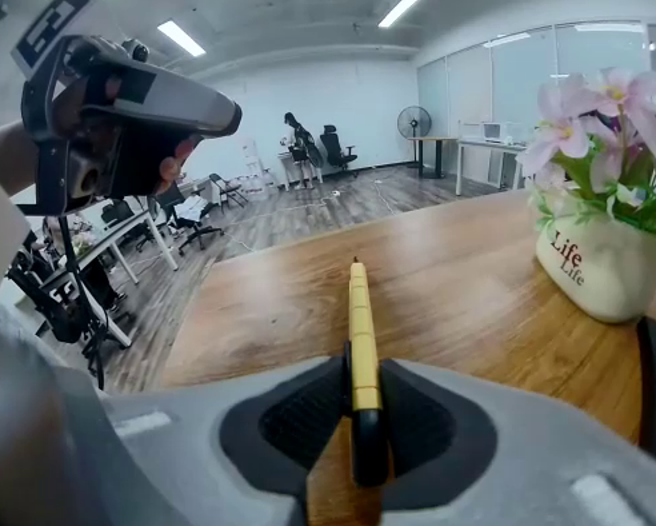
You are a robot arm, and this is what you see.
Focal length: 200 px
Prompt: Would the point at (187,162) be farther from the viewpoint than the wooden table seen at (488,291)?
Response: Yes

